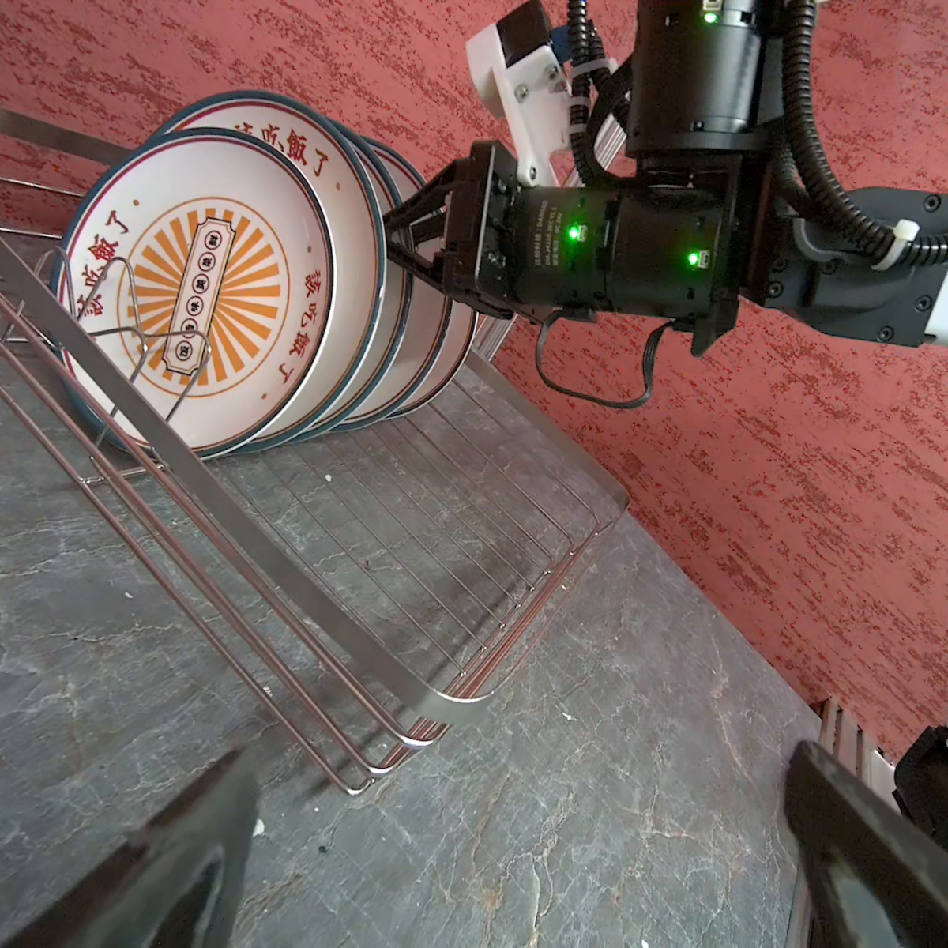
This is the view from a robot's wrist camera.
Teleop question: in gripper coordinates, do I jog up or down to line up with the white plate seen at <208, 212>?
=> Up.
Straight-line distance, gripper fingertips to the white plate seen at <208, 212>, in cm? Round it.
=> Around 35 cm.
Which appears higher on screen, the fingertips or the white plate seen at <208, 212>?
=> The white plate seen at <208, 212>.
